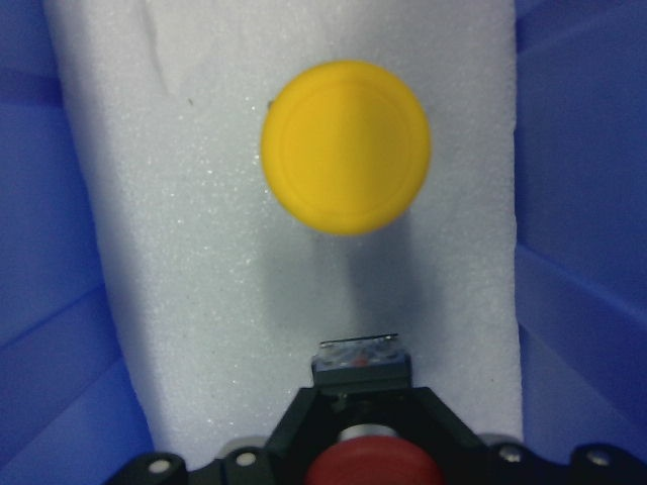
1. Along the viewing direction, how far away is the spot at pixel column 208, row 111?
Around 0.18 meters
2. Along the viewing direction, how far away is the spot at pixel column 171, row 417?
Around 0.20 meters
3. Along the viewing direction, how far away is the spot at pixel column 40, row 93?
Around 0.17 meters
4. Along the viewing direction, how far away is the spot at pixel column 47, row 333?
Around 0.16 meters
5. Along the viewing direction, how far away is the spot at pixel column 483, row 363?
Around 0.20 meters
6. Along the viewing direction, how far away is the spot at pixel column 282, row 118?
Around 0.10 meters
